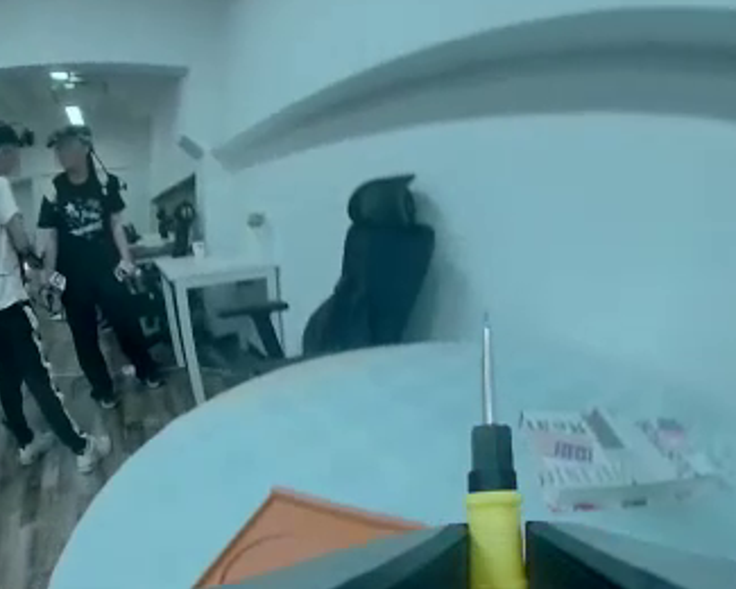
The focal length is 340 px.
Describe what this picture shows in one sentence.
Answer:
A gripper holds a yellow and black screwdriver upright over a round pale table with an orange tray and a printed box on it, while two people stand in the room behind near a white desk and a dark office chair.
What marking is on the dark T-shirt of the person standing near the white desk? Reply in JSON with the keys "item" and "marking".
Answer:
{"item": "dark T-shirt", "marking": "white graphic print on the chest"}
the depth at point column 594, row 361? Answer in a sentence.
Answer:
Looking through the camera, point column 594, row 361 is about 68.0 centimetres away.
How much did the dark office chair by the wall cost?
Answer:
Can't tell from the photo.
